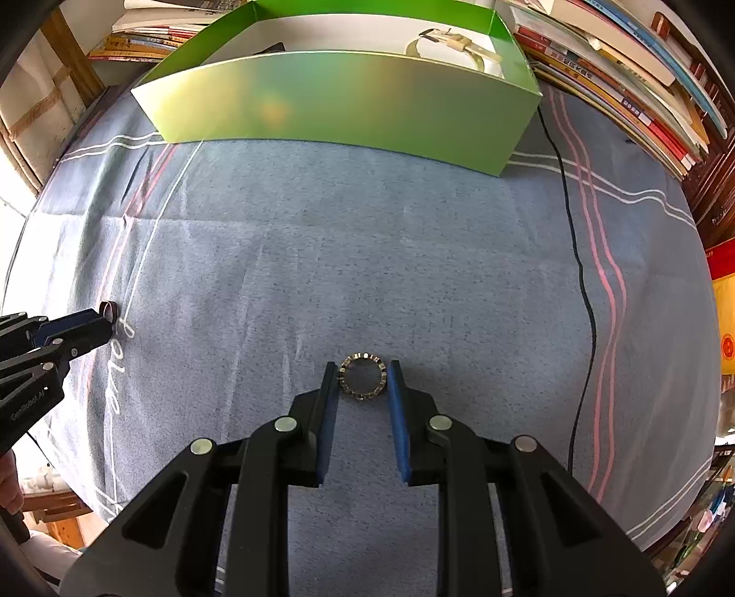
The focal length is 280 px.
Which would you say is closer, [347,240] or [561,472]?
[561,472]

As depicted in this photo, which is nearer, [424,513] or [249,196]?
[424,513]

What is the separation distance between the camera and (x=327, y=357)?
13.3cm

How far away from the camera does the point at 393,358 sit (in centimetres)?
13.3

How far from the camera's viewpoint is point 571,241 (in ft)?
0.491

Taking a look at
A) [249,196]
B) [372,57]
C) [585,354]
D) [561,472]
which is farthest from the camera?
[249,196]

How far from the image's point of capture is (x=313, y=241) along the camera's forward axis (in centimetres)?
15.1

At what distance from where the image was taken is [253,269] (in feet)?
0.482

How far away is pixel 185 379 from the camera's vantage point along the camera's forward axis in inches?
5.10

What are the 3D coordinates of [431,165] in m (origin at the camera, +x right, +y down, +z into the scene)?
(0.043, -0.086, 0.165)

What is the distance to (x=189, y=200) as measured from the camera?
16.3 cm

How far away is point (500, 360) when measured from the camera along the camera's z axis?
0.428 ft

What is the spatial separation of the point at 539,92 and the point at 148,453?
0.977ft

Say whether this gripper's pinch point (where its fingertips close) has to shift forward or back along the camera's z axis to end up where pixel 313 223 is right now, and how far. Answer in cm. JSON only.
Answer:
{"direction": "forward", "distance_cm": 2.5}

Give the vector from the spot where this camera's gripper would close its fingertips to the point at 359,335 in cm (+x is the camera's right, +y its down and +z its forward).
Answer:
(-0.4, -1.9, 0.7)

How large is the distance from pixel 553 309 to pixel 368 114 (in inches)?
6.15

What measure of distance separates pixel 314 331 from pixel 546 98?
12.00 inches

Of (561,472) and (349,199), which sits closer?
(561,472)

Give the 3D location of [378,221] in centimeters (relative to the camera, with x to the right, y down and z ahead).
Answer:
(0.8, -4.3, 15.4)

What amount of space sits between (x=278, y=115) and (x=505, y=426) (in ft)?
0.740

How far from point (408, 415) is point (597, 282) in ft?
0.515

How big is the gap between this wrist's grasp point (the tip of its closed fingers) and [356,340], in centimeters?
1.8

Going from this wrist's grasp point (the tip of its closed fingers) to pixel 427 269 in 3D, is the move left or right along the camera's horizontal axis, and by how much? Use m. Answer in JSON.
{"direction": "right", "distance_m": 0.032}

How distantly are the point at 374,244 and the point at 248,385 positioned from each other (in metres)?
0.098

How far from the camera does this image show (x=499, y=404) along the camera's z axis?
0.406ft

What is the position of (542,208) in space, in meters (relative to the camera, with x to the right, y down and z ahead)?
(0.121, -0.061, 0.156)

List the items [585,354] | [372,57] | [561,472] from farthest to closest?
[585,354] > [372,57] > [561,472]
